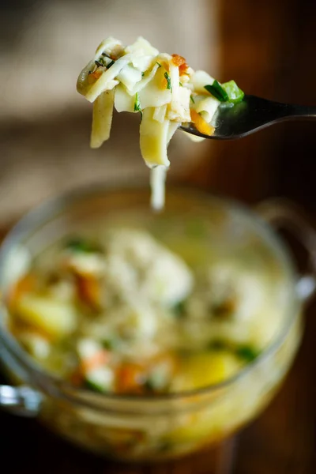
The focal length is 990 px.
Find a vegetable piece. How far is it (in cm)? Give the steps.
Location: (205, 370)
Edge pixels: (172, 380), (238, 359)
Size in the image = √((238 − 172)² + (380 − 359)²) = 69 px
True size ≈ 3.0 cm
Depth = focal length × true size ÷ size in the image = 990 × 3.0 ÷ 69 = 43.0 cm
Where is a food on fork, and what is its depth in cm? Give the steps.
Location: (151, 99)
Edge pixels: (84, 67), (214, 129)
Size in the image = √((214 − 84)² + (129 − 67)²) = 144 px
True size ≈ 5.2 cm
Depth = focal length × true size ÷ size in the image = 990 × 5.2 ÷ 144 = 35.8 cm
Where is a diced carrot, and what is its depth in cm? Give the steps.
Location: (21, 288)
Edge pixels: (8, 303), (34, 275)
Size in the image = √((34 − 8)² + (303 − 275)²) = 38 px
True size ≈ 1.9 cm
Depth = focal length × true size ÷ size in the image = 990 × 1.9 ÷ 38 = 49.5 cm
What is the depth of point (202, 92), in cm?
36.8
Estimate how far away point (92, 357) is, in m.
0.436
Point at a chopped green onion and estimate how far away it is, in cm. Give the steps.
Location: (81, 246)
Edge pixels: (65, 243), (99, 249)
Size in the image = √((99 − 65)² + (249 − 243)²) = 35 px
True size ≈ 1.7 cm
Depth = focal length × true size ÷ size in the image = 990 × 1.7 ÷ 35 = 48.1 cm
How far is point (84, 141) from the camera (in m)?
0.579
